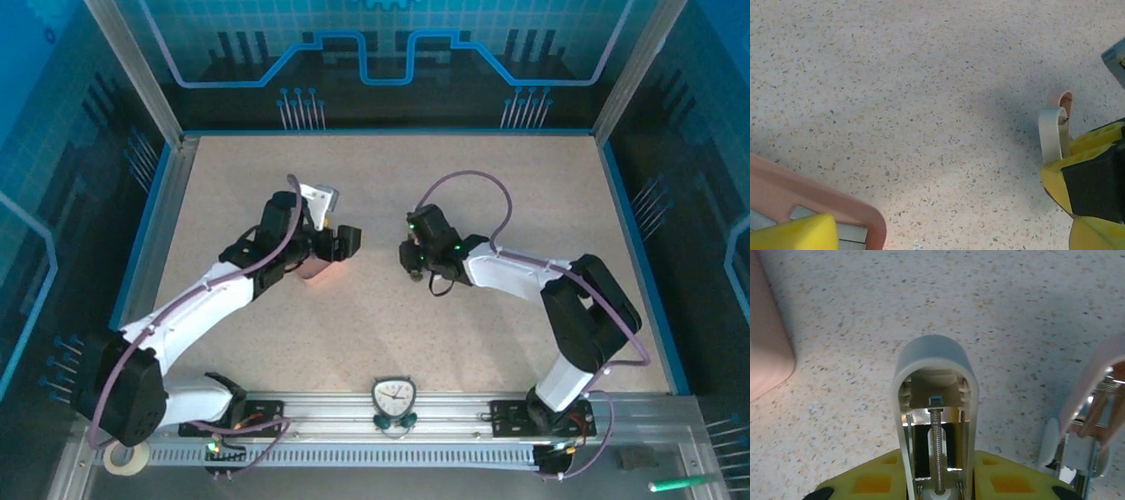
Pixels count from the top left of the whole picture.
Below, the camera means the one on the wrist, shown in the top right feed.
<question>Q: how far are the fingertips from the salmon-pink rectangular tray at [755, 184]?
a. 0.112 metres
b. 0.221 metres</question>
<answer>b</answer>
